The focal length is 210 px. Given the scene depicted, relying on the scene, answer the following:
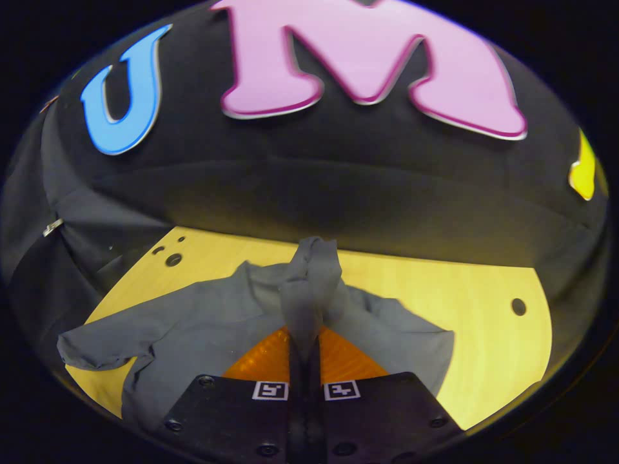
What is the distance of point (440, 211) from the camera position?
274mm

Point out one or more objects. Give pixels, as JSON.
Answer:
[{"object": "table", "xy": [478, 335]}]

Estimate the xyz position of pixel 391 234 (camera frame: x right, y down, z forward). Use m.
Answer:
(0.148, 0.004, 0.355)

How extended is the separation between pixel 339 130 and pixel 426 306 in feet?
1.141

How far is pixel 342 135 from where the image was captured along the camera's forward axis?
8.43 inches

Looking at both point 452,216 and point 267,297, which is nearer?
point 452,216

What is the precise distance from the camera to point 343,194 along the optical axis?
29.8 centimetres

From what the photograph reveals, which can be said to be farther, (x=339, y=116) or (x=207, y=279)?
(x=207, y=279)

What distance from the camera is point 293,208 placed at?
356 mm

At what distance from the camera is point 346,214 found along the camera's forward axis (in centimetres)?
33.7

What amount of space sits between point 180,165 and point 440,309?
0.559 meters

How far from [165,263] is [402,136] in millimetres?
600

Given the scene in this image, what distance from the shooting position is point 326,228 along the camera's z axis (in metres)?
0.388

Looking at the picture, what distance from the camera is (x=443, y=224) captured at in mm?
295

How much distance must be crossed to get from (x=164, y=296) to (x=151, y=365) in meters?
0.181

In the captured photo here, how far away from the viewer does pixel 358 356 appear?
0.092m

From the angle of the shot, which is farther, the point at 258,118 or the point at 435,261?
the point at 435,261

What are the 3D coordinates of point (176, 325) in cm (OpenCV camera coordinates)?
(-23.4, 18.7, 27.7)
